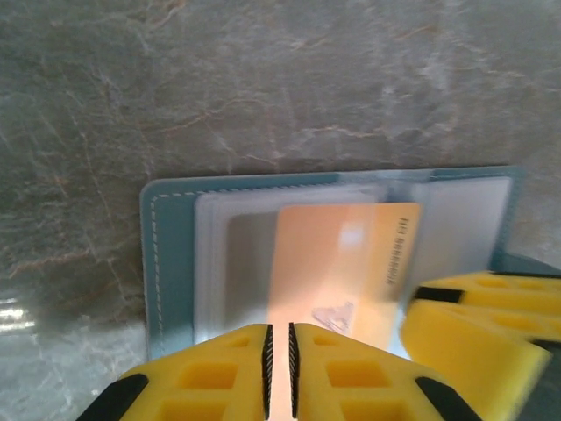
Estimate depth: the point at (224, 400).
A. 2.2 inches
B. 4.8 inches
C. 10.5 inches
A
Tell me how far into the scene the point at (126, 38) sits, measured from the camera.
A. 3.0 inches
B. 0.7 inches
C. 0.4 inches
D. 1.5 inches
A
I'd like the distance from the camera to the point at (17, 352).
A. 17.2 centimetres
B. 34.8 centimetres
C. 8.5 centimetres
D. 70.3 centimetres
C
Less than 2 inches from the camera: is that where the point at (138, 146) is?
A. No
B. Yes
A
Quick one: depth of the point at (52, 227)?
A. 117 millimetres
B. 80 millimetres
B
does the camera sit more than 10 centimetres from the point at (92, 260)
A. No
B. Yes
A
